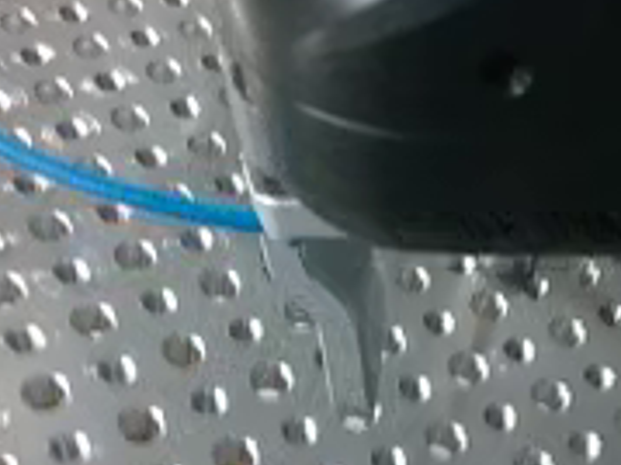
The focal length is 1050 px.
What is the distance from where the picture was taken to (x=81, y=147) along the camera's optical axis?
0.270m

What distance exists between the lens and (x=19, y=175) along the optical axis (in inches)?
10.32

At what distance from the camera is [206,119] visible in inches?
11.05

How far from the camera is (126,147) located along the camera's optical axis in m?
0.272

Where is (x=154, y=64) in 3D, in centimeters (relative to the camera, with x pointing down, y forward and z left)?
(-4.4, 29.4, 4.0)

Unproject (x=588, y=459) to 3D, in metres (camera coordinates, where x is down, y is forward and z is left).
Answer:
(0.050, 0.223, -0.060)

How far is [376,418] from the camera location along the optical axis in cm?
22.6

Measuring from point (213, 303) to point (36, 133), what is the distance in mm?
65

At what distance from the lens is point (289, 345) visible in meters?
0.237

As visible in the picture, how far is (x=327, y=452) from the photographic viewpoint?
0.721 ft

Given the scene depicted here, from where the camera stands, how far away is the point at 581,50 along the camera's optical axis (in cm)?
7.4

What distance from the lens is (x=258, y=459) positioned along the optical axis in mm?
218

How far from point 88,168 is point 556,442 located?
12.9 centimetres

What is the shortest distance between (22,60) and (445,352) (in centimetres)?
13.3

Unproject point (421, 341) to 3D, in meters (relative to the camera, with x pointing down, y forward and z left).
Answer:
(0.025, 0.241, -0.025)
